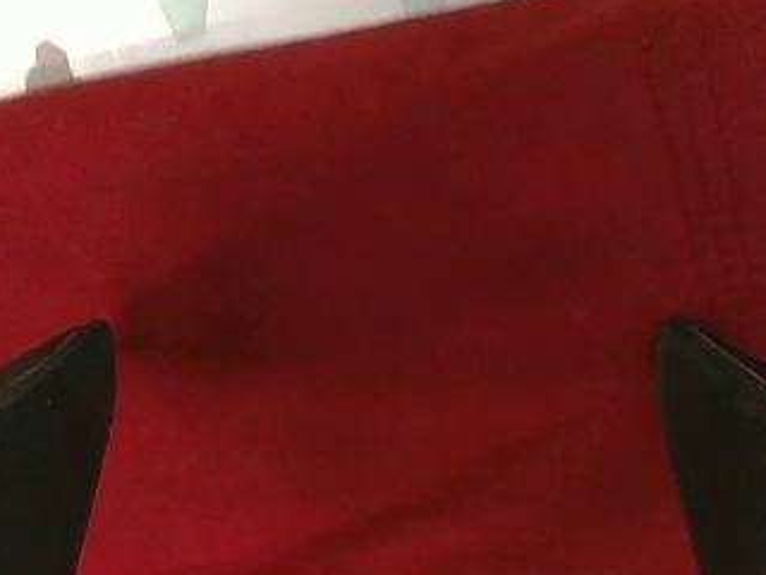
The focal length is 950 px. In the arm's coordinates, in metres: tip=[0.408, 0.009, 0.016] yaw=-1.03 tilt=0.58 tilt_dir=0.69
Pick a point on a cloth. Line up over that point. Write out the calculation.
Cloth: at (386, 257)
Where the gripper would land: (384, 344)
Offset right in the picture ~ 0.001 m
Offset up in the picture ~ 0.015 m
Picture right, in the arm's axes = (cos(yaw), sin(yaw)) = (cos(-1.03), sin(-1.03)) = (0.515, -0.857)
Picture up, in the arm's axes = (-sin(yaw), cos(yaw)) = (0.857, 0.515)
Move = offset right * picture right + offset up * picture up = 0.001 * (0.515, -0.857) + 0.015 * (0.857, 0.515) = (0.013, 0.007) m
New position = tip + move = (0.408, 0.009) + (0.013, 0.007) = (0.421, 0.016) m
Length of the move = sqrt(0.013**2 + 0.007**2) = 0.015 m
Already lined up (within 0.02 m)? 0.015 < 0.02, so yes
